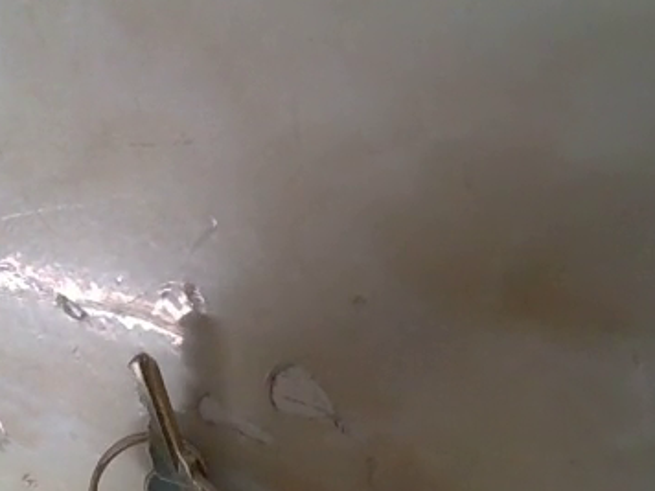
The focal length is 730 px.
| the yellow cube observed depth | yellow cube not found |
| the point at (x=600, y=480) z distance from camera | 3.3 inches |
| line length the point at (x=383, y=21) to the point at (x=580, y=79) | 0.8 inches |
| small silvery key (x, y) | (x=159, y=411) |
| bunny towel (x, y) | not in this picture |
